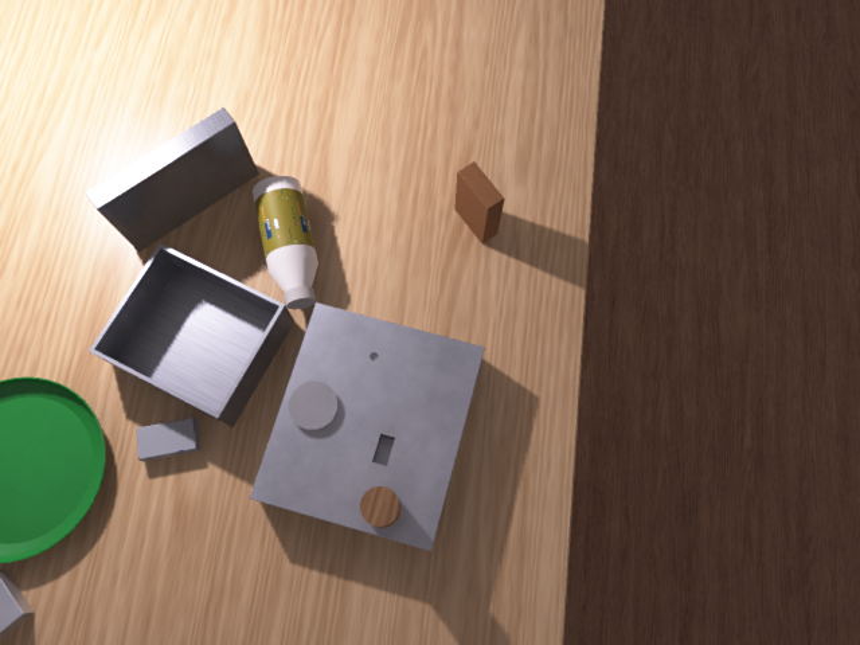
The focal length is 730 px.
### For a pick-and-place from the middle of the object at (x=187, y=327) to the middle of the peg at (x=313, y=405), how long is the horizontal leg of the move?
14.5 centimeters

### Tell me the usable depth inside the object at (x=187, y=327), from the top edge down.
5.1 centimeters

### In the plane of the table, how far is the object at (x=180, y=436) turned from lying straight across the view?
11 deg

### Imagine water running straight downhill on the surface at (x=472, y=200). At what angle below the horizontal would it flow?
89 deg

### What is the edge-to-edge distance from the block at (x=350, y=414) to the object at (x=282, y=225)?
0.9 centimeters

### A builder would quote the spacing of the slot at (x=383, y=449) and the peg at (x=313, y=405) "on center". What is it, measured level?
7.8 centimeters

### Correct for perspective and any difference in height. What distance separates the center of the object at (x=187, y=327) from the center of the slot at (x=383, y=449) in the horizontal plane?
22.3 centimeters

